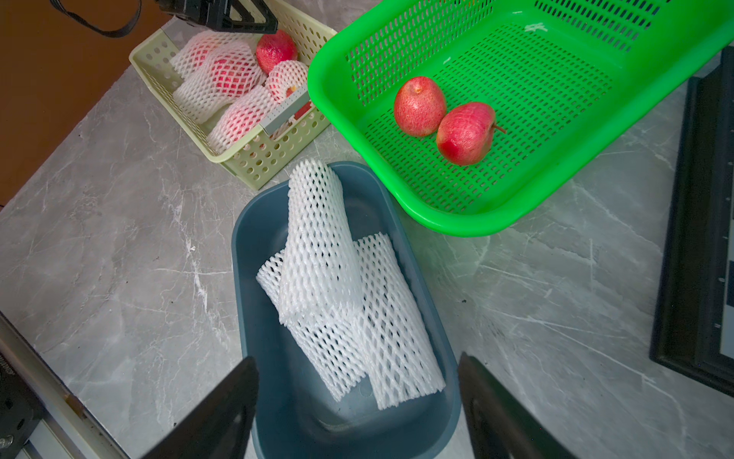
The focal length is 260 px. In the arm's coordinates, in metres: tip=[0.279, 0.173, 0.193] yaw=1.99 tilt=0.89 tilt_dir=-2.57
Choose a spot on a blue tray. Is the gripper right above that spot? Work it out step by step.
Blue tray: pixel (304, 426)
Going straight down, the gripper lands at: (387, 357)
Gap right in the picture ≈ -0.086 m
Gap up in the picture ≈ -0.059 m
Picture right, in the arm's axes = (cos(yaw), sin(yaw)) = (cos(1.99), sin(1.99)) = (-0.407, 0.913)
Picture up, in the arm's axes = (-sin(yaw), cos(yaw)) = (-0.913, -0.407)
Move = gap right × picture right + gap up × picture up = -0.086 × (-0.407, 0.913) + (-0.059) × (-0.913, -0.407) = (0.089, -0.055) m
Target = tip + move = (0.279, 0.173) + (0.089, -0.055) = (0.368, 0.118) m
Distance to move = √(0.089² + (-0.055)²) = 0.105 m
Lined up (within 0.02 m)? 0.105 ≥ 0.02, so no
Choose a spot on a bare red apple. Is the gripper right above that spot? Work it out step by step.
Bare red apple: pixel (419, 99)
Going straight down, the gripper lands at: (387, 357)
Gap right in the picture ≈ 0.045 m
Gap up in the picture ≈ 0.245 m
Picture right, in the arm's axes = (cos(yaw), sin(yaw)) = (cos(1.99), sin(1.99)) = (-0.407, 0.913)
Picture up, in the arm's axes = (-sin(yaw), cos(yaw)) = (-0.913, -0.407)
Move = gap right × picture right + gap up × picture up = 0.045 × (-0.407, 0.913) + 0.245 × (-0.913, -0.407) = (-0.242, -0.059) m
Target = tip + move = (0.279, 0.173) + (-0.242, -0.059) = (0.037, 0.114) m
Distance to move = √((-0.242)² + (-0.059)²) = 0.249 m
Lined up (within 0.02 m)? 0.249 ≥ 0.02, so no
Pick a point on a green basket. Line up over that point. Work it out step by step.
Green basket: pixel (572, 65)
Going straight down, the gripper lands at: (387, 357)
Gap right in the picture ≈ 0.248 m
Gap up in the picture ≈ 0.319 m
Picture right, in the arm's axes = (cos(yaw), sin(yaw)) = (cos(1.99), sin(1.99)) = (-0.407, 0.913)
Picture up, in the arm's axes = (-sin(yaw), cos(yaw)) = (-0.913, -0.407)
Move = gap right × picture right + gap up × picture up = 0.248 × (-0.407, 0.913) + 0.319 × (-0.913, -0.407) = (-0.392, 0.097) m
Target = tip + move = (0.279, 0.173) + (-0.392, 0.097) = (-0.113, 0.270) m
Distance to move = √((-0.392)² + 0.097²) = 0.404 m
Already lined up (within 0.02 m)? 0.404 ≥ 0.02, so no
